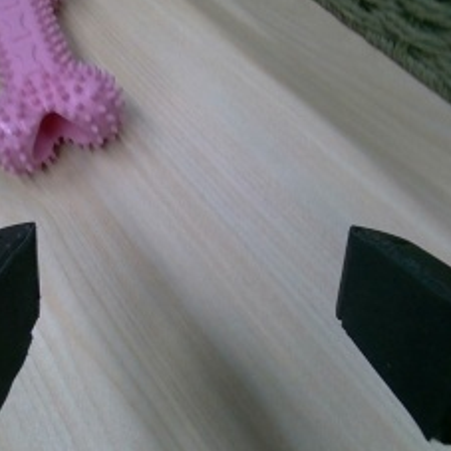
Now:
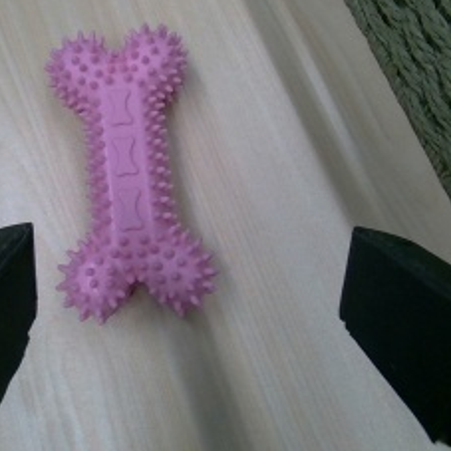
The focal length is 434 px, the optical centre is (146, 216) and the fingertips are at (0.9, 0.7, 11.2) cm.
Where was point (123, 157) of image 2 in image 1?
[15, 26]
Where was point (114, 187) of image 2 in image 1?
[12, 50]
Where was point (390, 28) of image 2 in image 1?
out of view
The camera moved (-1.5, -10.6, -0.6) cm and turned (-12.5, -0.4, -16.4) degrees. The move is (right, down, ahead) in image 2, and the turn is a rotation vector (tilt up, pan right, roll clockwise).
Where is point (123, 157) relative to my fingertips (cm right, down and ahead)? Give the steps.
Same point in image 1: (15, 26)
Lens distortion: small
Corrected for the turn = (15, 26) rotated by (12.5, 0.4, 16.4) degrees = (82, -135)
Shift in y = -135 - 157 = -292 px
Pixels from centre = -135 - 216 = -351 px
Depth = (focal length · move down - pixels from centre · move ahead) / shift = (434 · (-10.6) - (-351) · (-0.6)) / (-292) = (-4600.4 - 210.6) / (-292) = -4811 / (-292) = 16.5 cm
Right of the camera = (x - centre x) · depth / focal length = (123 - 146) · 16.5 / 434 = -0.9 cm
Down from the camera = (y - centre y) · depth / focal length = (157 - 216) · 16.5 / 434 = -2.2 cm
From the fingertips = (right, down, depth) - fingertips = (-0.9, -2.2, 16.5) - (0.9, 0.7, 11.2) = (-1.8, -2.9, 5.3) cm
Between the fingers? no
